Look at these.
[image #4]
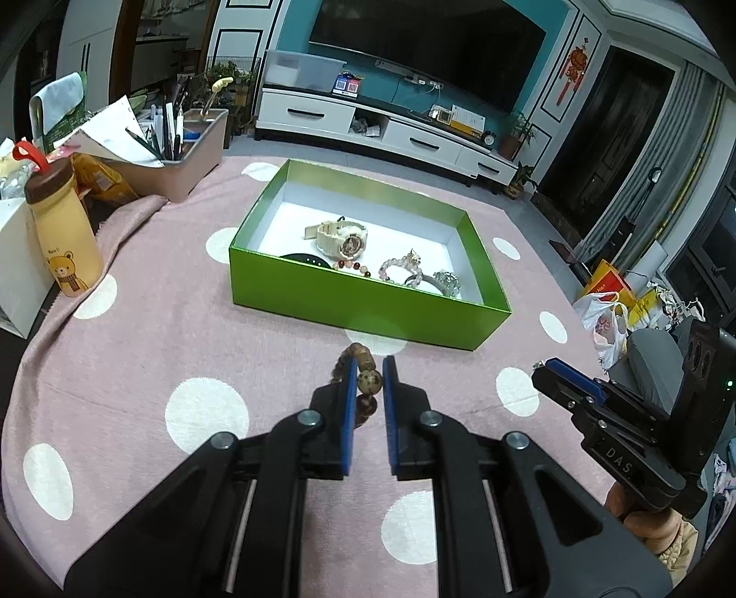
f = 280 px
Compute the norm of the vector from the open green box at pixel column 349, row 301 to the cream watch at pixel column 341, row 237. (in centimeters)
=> 10.2
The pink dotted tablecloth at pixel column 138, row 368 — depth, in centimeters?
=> 17.8
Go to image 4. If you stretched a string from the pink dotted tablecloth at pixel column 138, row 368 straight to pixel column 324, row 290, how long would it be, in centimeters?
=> 18.7
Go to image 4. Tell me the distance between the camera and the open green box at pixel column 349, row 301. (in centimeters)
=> 25.1
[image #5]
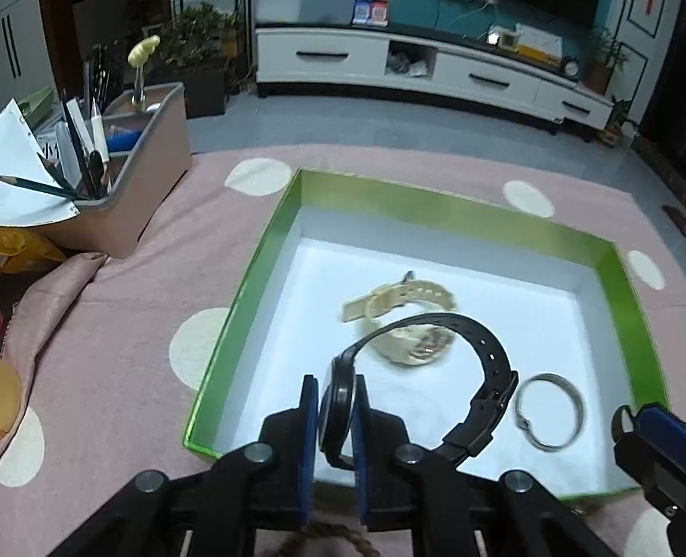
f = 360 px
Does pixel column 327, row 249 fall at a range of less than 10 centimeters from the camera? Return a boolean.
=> False
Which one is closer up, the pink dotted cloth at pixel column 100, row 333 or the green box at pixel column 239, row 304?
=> green box
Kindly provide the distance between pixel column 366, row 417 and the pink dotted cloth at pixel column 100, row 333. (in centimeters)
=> 23.7
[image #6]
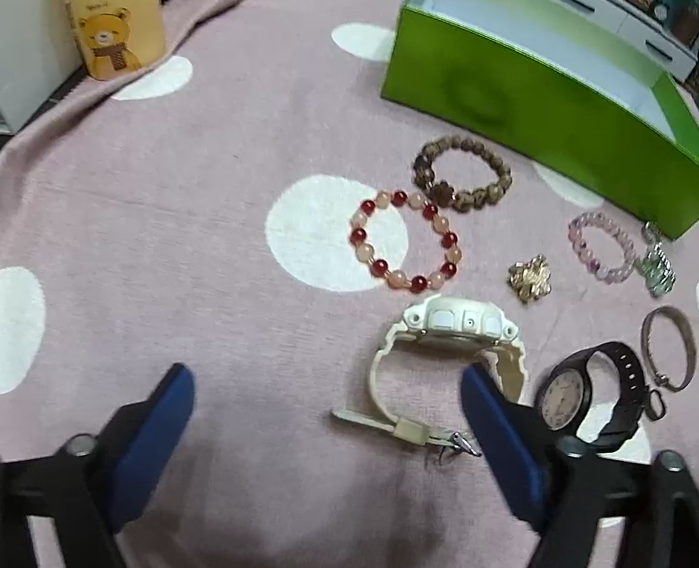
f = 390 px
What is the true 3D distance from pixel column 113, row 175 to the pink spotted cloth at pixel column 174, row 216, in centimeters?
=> 5.4
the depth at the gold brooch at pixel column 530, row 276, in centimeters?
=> 18.6
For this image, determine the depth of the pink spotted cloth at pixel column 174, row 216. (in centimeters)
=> 18.2
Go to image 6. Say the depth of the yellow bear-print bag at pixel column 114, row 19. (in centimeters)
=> 18.5
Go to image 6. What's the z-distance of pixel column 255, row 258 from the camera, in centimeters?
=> 17.9
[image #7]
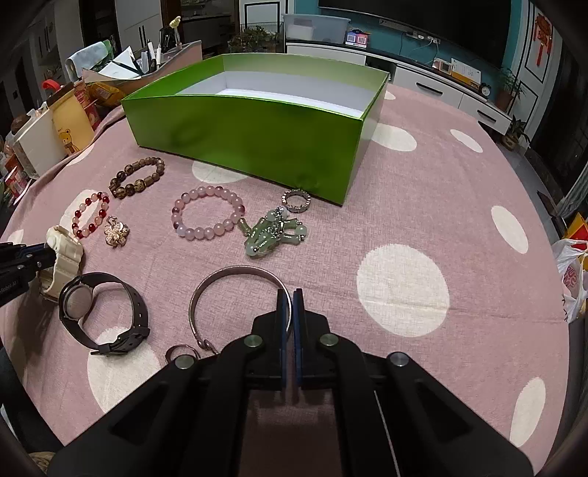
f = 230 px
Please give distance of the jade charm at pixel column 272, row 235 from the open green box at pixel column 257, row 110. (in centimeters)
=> 8.5
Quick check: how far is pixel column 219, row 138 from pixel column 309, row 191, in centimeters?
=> 8.7
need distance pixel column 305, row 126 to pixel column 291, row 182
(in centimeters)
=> 5.3
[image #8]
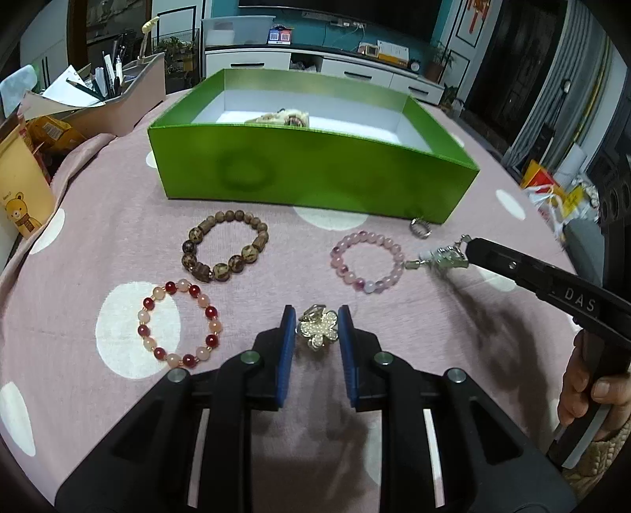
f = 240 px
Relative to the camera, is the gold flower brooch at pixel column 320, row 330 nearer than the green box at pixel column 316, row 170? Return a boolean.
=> True
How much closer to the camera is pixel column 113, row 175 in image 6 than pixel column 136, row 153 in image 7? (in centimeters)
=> 3.7
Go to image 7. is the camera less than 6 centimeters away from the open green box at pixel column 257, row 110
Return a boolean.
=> False
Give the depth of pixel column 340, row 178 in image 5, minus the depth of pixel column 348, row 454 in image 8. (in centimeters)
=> 15.2
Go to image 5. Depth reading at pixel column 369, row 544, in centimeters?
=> 15.5
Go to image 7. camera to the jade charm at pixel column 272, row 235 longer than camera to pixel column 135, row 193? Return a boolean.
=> False
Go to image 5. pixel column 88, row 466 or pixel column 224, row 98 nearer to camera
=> pixel column 88, row 466
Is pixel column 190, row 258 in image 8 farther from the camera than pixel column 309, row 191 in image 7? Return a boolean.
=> False
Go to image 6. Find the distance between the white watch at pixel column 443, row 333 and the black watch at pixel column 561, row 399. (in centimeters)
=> 6.9
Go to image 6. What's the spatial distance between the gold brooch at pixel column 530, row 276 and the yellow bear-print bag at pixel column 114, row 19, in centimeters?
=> 31.0
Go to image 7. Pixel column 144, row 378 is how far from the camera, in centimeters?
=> 9.5
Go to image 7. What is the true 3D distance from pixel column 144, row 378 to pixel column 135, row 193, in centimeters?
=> 16.8
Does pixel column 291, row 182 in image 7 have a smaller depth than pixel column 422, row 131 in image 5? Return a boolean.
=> True
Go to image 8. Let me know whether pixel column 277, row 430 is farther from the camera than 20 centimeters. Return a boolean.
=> False
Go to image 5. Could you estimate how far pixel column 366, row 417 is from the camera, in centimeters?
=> 9.0
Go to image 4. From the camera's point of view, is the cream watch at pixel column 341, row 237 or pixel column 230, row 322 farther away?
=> cream watch at pixel column 341, row 237
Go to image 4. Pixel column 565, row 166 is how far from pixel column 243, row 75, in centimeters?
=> 303.3
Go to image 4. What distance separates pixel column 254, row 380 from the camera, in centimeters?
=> 21.6
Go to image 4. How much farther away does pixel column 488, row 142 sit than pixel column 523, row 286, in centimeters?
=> 147.1
